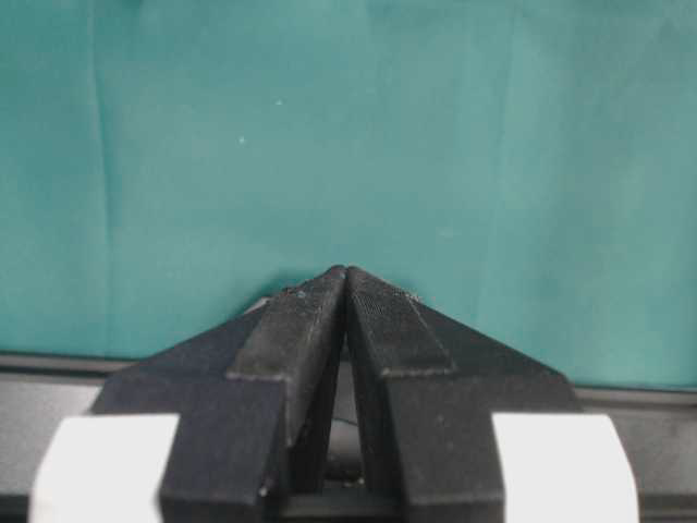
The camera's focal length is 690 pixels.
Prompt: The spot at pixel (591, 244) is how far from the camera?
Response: That's 17.4 inches.

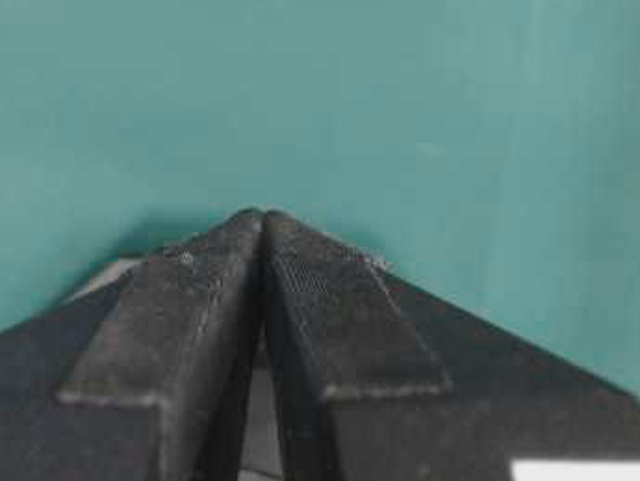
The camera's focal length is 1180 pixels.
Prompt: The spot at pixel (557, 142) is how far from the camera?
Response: That's 17.3 inches.

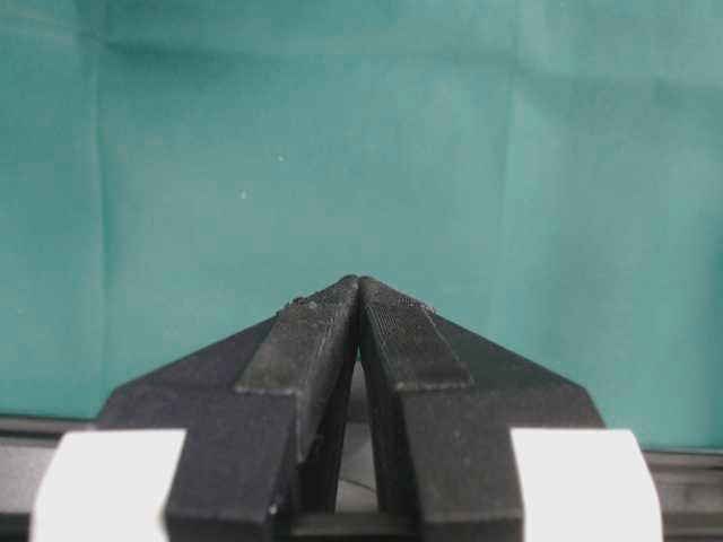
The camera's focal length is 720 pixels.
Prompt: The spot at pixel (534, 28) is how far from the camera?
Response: That's 16.3 inches.

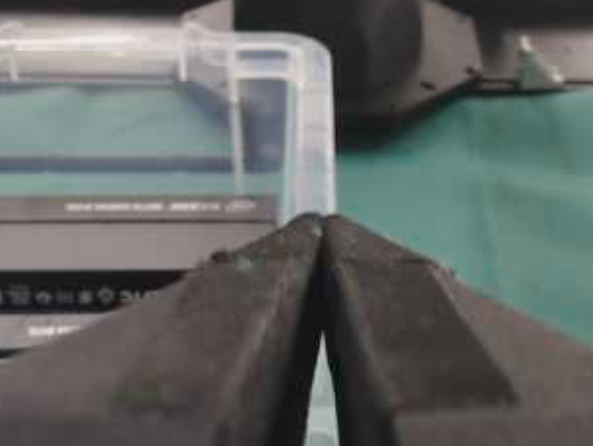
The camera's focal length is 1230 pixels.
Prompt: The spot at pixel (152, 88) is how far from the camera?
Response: That's 19.2 inches.

